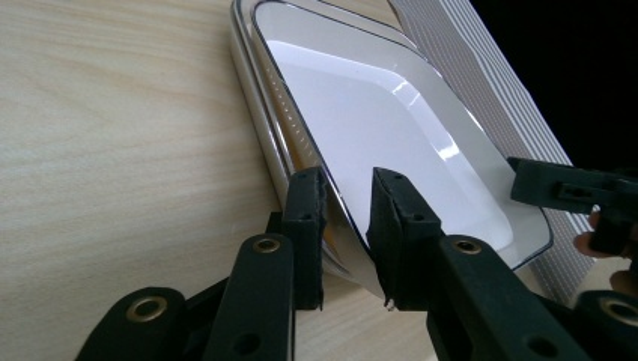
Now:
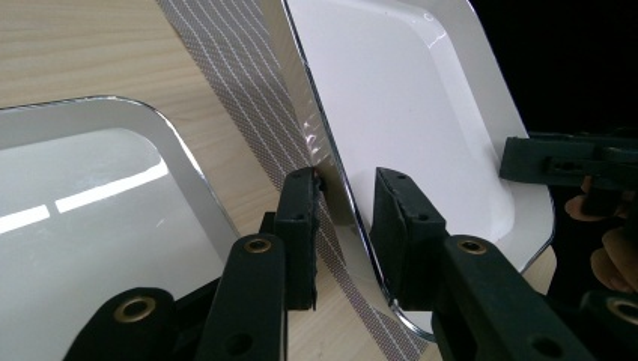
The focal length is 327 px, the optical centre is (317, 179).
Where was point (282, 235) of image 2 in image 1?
on the gripper
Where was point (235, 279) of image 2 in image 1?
on the gripper
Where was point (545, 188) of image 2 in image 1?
moved
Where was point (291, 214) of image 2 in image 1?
on the gripper
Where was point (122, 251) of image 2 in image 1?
[395, 138]
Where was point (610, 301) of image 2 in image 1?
on the gripper
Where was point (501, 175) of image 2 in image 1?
moved
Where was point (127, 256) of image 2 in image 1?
[398, 142]
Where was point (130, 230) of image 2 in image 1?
[396, 126]
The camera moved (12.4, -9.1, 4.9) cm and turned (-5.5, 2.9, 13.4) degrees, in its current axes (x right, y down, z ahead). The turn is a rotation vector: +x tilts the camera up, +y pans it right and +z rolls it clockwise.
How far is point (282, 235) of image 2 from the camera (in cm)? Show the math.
Same point in image 1: it moves with the camera, so can't triangulate
Estimated depth ≈ 7.4 cm
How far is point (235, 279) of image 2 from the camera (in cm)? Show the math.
Same point in image 1: it moves with the camera, so can't triangulate
Estimated depth ≈ 5.8 cm
